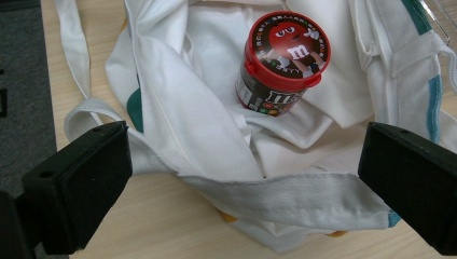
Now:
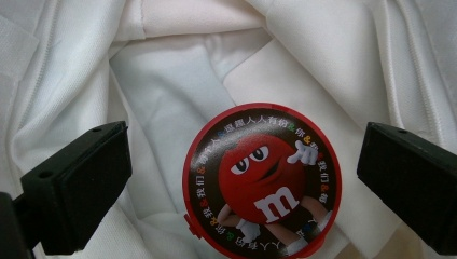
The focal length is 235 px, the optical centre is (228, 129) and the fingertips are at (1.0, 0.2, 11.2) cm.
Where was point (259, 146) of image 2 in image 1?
[289, 26]
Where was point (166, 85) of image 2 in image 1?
[215, 30]
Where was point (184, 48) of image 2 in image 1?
[229, 12]
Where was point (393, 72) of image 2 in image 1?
[357, 11]
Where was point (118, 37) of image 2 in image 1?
out of view
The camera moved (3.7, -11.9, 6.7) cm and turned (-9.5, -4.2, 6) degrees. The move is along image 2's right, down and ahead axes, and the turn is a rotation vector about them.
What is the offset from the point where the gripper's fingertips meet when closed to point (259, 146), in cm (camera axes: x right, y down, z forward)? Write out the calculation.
Same point in image 1: (289, 26)
Lens distortion: small
Corrected for the turn = (289, 26) rotated by (9.5, 4.2, -6) degrees = (300, -35)
Parallax in y = -35 - 146 = -181 px
Pixels from centre = -35 - 129 = -164 px
Depth = (focal length × move down - pixels from centre × move ahead) / parallax = (235 × (-11.9) - (-164) × 6.7) / (-181) = (-2796.5 - (-1098.8)) / (-181) = -1697.7 / (-181) = 9.4 cm
Right of the camera = (x - centre x) × depth / focal length = (259 - 228) × 9.4 / 235 = 1.2 cm
Down from the camera = (y - centre y) × depth / focal length = (146 - 129) × 9.4 / 235 = 0.7 cm
Offset = (right, down, depth) - fingertips = (1.2, 0.7, 9.4) - (1.0, 0.2, 11.2) = (0.2, 0.5, -1.8) cm
If I closed now, would that point be between the fingertips? yes
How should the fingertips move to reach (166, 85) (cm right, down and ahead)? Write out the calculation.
Same point in image 1: (215, 30)
Lens distortion: small
Corrected for the turn = (215, 30) rotated by (9.5, 4.2, -6) degrees = (219, -18)
Parallax in y = -18 - 85 = -103 px
Pixels from centre = -18 - 129 = -147 px
Depth = (focal length × move down - pixels from centre × move ahead) / parallax = (235 × (-11.9) - (-147) × 6.7) / (-103) = (-2796.5 - (-984.9)) / (-103) = -1811.6 / (-103) = 17.6 cm
Right of the camera = (x - centre x) × depth / focal length = (166 - 228) × 17.6 / 235 = -4.6 cm
Down from the camera = (y - centre y) × depth / focal length = (85 - 129) × 17.6 / 235 = -3.3 cm
Offset = (right, down, depth) - fingertips = (-4.6, -3.3, 17.6) - (1.0, 0.2, 11.2) = (-5.6, -3.5, 6.4) cm
If I closed now, would that point be between the fingertips? no
